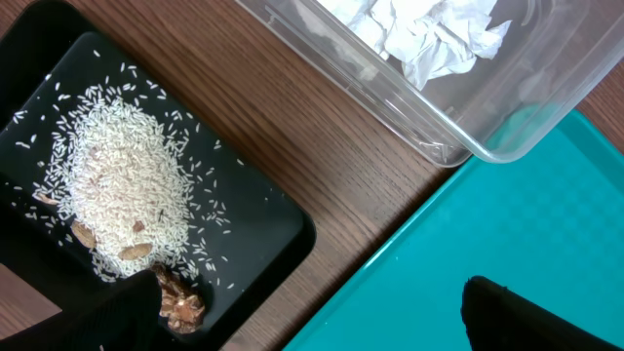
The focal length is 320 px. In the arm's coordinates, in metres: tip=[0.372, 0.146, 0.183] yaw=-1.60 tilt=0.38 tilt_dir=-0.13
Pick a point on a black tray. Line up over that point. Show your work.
Black tray: at (51, 42)
Going straight down, the gripper lands at: (303, 197)
Offset right in the picture ≈ -0.202 m
Offset up in the picture ≈ 0.127 m
Picture right, in the arm's axes = (cos(yaw), sin(yaw)) = (cos(-1.60), sin(-1.60)) = (-0.029, -1.000)
Picture up, in the arm's axes = (-sin(yaw), cos(yaw)) = (1.000, -0.029)
Move = offset right × picture right + offset up × picture up = -0.202 × (-0.029, -1.000) + 0.127 × (1.000, -0.029) = (0.133, 0.198) m
New position = tip + move = (0.372, 0.146) + (0.133, 0.198) = (0.505, 0.344) m
Length of the move = √(0.133² + 0.198²) = 0.239 m
Lined up already (within 0.02 m)? 0.239 ≥ 0.02, so no
